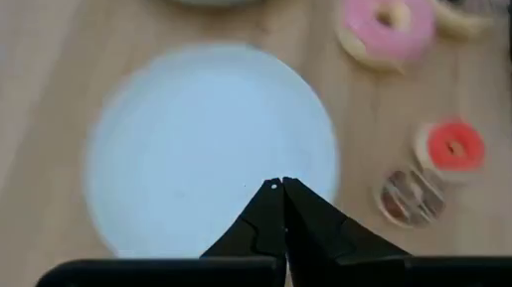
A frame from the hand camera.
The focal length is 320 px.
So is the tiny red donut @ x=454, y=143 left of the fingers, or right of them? right
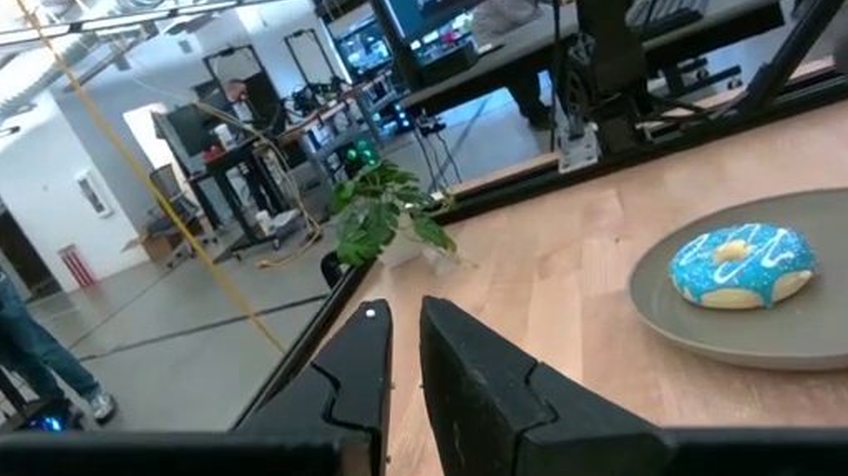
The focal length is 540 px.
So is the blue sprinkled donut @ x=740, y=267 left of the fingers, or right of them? right
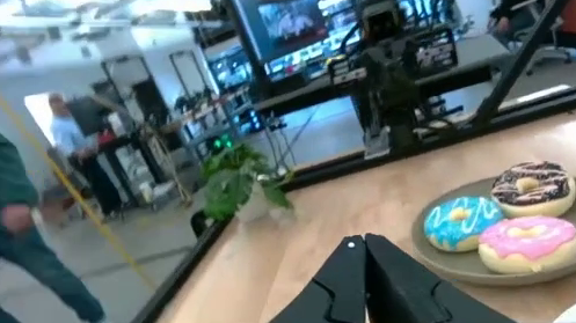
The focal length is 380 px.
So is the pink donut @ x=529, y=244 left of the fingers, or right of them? right
